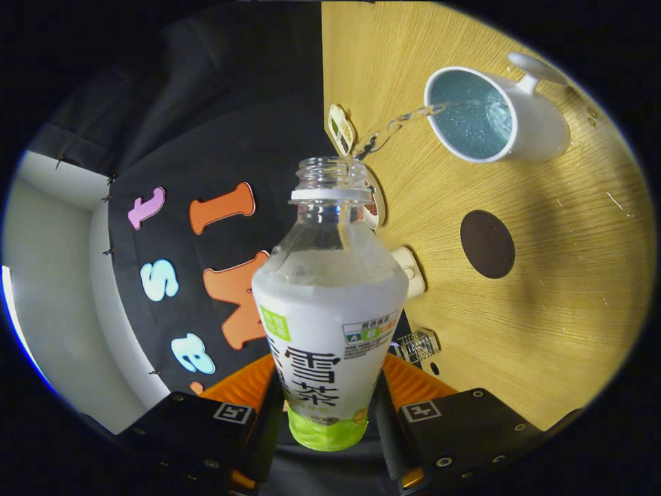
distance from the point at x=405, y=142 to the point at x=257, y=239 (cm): 65.8
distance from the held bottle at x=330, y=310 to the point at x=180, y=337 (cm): 111.0
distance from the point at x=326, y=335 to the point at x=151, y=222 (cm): 123.0
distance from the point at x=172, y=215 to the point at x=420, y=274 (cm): 105.3
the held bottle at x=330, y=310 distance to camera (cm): 6.7
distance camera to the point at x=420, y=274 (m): 0.466
